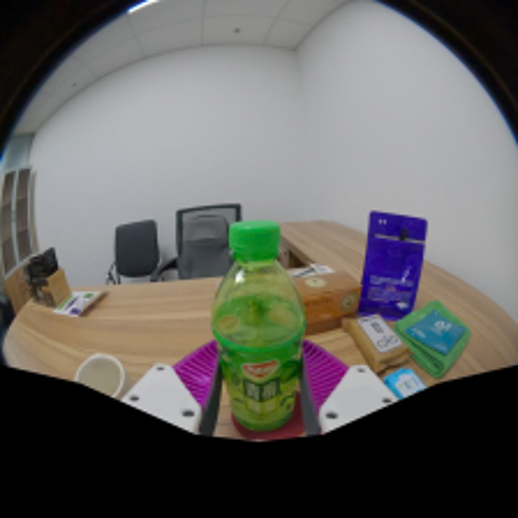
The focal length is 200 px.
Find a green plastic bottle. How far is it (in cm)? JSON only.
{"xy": [260, 324], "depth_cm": 9.3}
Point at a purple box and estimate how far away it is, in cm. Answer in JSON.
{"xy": [394, 262], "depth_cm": 30.0}
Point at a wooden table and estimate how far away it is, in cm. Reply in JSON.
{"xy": [163, 313], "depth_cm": 37.2}
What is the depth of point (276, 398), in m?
0.11
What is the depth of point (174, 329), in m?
0.32
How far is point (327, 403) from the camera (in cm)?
6.4
